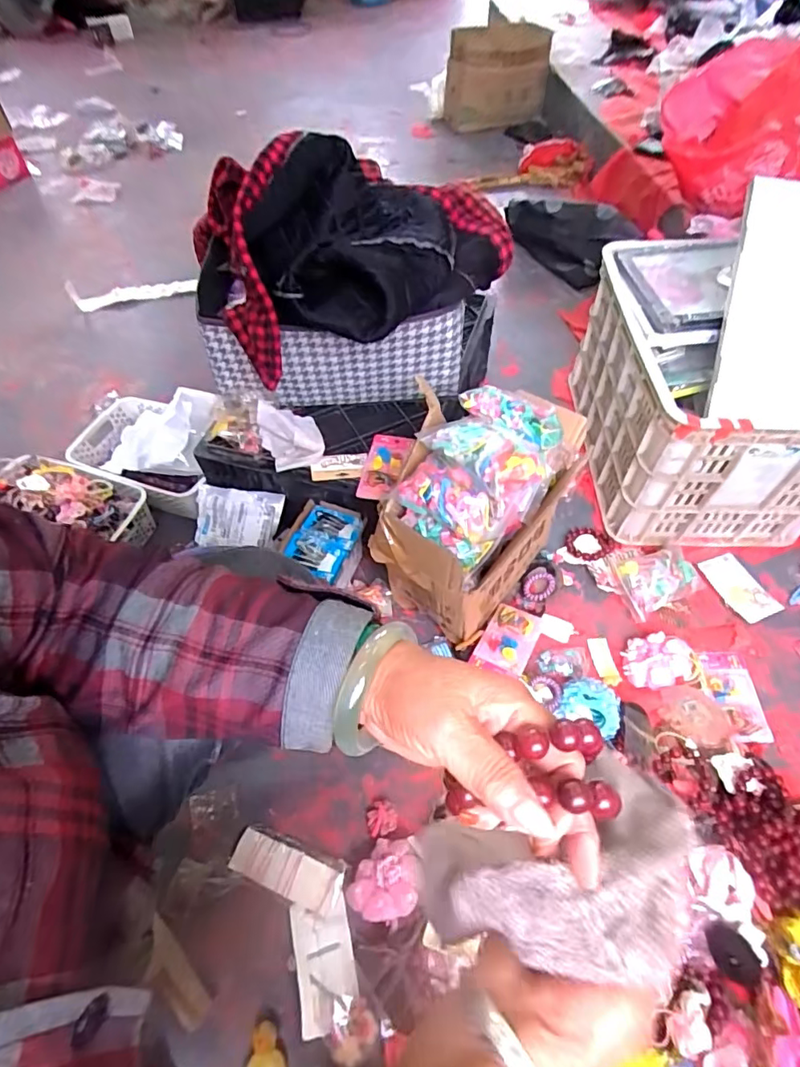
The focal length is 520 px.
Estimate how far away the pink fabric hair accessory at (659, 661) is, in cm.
80.0
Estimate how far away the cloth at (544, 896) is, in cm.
28.8
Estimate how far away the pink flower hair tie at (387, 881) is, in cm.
64.5
